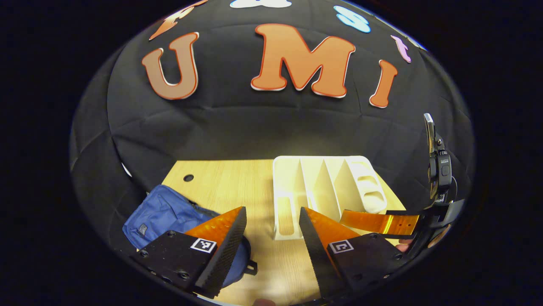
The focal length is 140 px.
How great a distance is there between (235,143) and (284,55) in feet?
1.529

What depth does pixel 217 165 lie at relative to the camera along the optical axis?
65.7 cm

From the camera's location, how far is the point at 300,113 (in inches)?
19.76

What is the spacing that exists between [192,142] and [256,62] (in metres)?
0.491

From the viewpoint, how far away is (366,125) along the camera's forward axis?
1.653 ft

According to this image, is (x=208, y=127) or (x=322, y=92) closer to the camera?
(x=322, y=92)

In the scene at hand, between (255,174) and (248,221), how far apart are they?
256 mm

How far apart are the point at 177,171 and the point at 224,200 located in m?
0.345

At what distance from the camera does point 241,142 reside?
2.015 ft

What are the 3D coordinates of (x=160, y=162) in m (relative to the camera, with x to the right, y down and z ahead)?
(-0.635, 0.044, 0.590)

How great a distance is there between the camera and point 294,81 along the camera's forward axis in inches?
15.04

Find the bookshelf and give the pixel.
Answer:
[324,189]

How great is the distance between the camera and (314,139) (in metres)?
0.606

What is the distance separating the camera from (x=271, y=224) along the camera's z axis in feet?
1.323

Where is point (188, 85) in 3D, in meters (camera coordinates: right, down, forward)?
(-0.302, -0.297, 0.367)

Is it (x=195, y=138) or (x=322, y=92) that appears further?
(x=195, y=138)

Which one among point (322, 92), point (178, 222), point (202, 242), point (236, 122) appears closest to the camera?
point (202, 242)

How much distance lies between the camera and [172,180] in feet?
1.764
